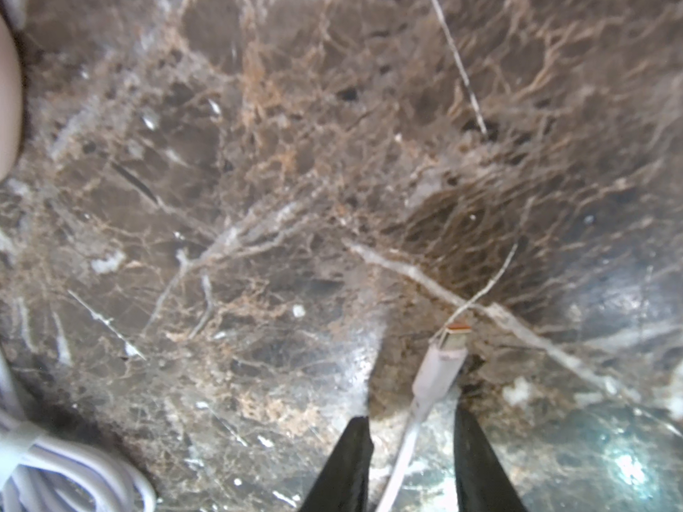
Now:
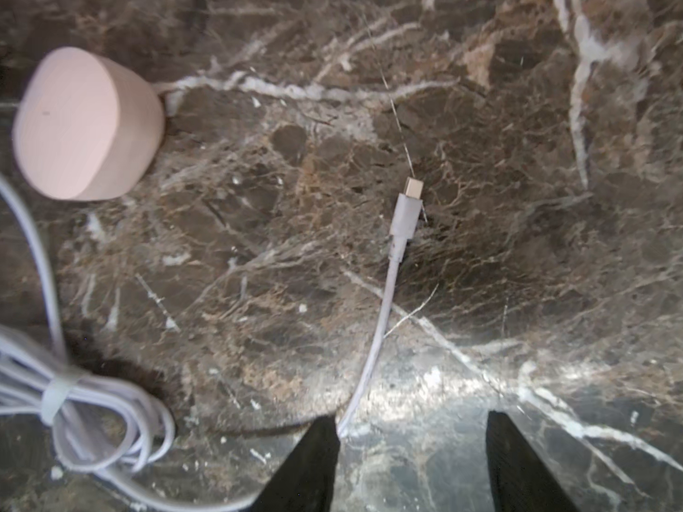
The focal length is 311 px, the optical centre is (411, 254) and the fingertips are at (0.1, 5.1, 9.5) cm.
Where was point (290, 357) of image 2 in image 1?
[297, 380]
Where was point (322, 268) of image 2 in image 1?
[315, 247]
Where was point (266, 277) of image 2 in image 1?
[235, 272]
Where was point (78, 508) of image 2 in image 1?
out of view
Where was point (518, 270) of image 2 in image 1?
[677, 197]
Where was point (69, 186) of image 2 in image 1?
out of view
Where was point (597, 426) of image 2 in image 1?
out of view
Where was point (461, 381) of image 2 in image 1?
[566, 395]
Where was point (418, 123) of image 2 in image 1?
out of view
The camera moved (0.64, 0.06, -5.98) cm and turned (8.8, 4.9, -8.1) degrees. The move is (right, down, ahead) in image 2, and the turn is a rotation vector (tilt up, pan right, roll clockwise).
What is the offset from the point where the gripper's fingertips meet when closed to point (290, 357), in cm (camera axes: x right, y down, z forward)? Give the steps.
In image 1: (297, 380)
Lens distortion: small
Without the rotation = (297, 380) rotated by (-8.8, -4.9, 8.1) degrees = (233, 424)
Parallax in y = 424 - 357 = 67 px
Pixels from centre = 424 - 254 = 170 px
Depth = (focal length · move down - pixels from centre · move ahead) / parallax = (311 · 0.06 - 170 · (-5.98)) / 67 = (18.66 - (-1016.6)) / 67 = 1035.26 / 67 = 15.5 cm
Right of the camera ≈ -6.0 cm
Down from the camera ≈ 4.8 cm
From the fingertips = (right, down, depth) - fingertips = (-6.0, 4.8, 15.5) - (0.1, 5.1, 9.5) = (-6.1, -0.3, 6.0) cm
Is that point where the fingertips would close? no
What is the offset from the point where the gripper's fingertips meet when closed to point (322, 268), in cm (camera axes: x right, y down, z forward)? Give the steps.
In image 1: (315, 247)
Lens distortion: small
Without the rotation = (315, 247) rotated by (-8.8, -4.9, 8.1) degrees = (283, 279)
Parallax in x = 283 - 322 = -39 px
Pixels from centre = 283 - 411 = -128 px
Depth = (focal length · move right - pixels from centre · move ahead) / parallax = (311 · 0.64 - (-128) · (-5.98)) / (-39) = (199.04 - 765.44) / (-39) = -566.4 / (-39) = 14.5 cm
Right of the camera = (x - centre x) · depth / focal length = (322 - 411) · 14.5 / 311 = -4.1 cm
Down from the camera = (y - centre y) · depth / focal length = (268 - 254) · 14.5 / 311 = 0.7 cm
From the fingertips = (right, down, depth) - fingertips = (-4.1, 0.7, 14.5) - (0.1, 5.1, 9.5) = (-4.2, -4.4, 5.0) cm
Is that point where the fingertips would close? no
